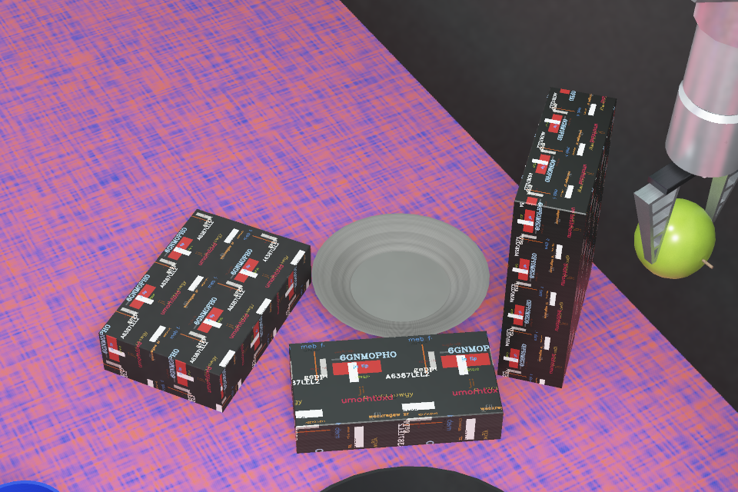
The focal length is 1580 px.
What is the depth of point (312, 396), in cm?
135.4
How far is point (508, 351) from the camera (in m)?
1.40
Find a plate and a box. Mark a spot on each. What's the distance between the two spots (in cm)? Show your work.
Plate: pixel (400, 275), depth ~ 150.8 cm
Box: pixel (207, 309), depth ~ 140.9 cm
Offset across the image ~ 17.7 cm
Depth offset = 150.8 - 140.9 = 9.9 cm
Straight-line distance = sqrt(offset across the image**2 + depth offset**2) = sqrt(17.7**2 + 9.9**2) = 20.3 cm
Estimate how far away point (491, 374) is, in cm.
137.4
